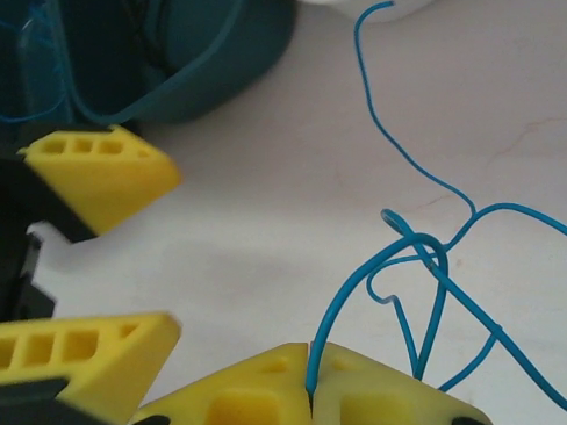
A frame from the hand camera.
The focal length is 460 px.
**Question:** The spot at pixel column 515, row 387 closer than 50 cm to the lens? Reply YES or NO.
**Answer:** YES

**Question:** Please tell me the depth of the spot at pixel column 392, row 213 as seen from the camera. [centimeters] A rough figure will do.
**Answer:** ~25 cm

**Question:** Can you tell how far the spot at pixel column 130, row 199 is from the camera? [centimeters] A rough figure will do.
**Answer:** ~22 cm

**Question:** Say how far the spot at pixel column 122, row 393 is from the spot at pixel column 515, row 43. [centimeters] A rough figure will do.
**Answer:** ~23 cm

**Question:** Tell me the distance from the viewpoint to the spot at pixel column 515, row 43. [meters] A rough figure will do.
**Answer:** ~0.22 m

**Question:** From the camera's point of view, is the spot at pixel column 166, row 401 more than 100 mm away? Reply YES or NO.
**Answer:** NO

